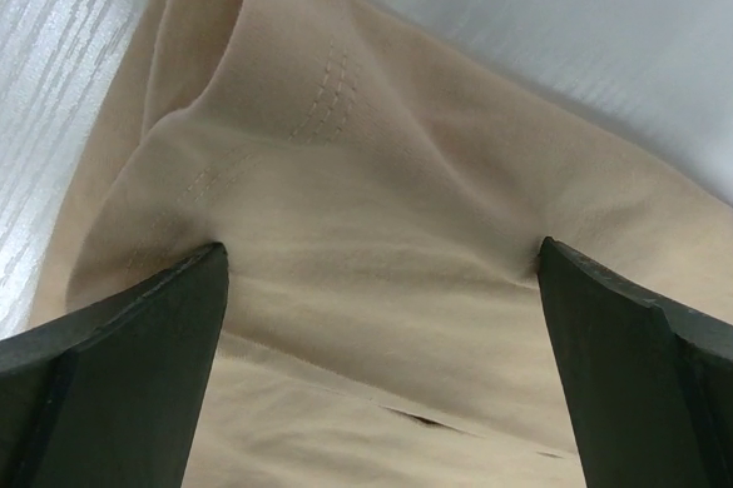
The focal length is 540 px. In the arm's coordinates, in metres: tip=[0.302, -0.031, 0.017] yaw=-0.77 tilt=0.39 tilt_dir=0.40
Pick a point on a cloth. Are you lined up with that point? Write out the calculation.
Cloth: pixel (308, 140)
Where the gripper would land: (380, 250)
Gap right in the image: about -0.018 m
Gap up in the image: about 0.038 m
Image right, in the arm's axes = (cos(yaw), sin(yaw)) = (cos(-0.77), sin(-0.77)) = (0.718, -0.696)
Image up, in the arm's axes = (-sin(yaw), cos(yaw)) = (0.696, 0.718)
Move = gap right * image right + gap up * image up = -0.018 * (0.718, -0.696) + 0.038 * (0.696, 0.718) = (0.014, 0.040) m
Target = tip + move = (0.302, -0.031) + (0.014, 0.040) = (0.316, 0.009) m
Length of the move = sqrt(0.014^2 + 0.040^2) = 0.042 m
Lined up (within 0.02 m)? 0.042 >= 0.02, so no
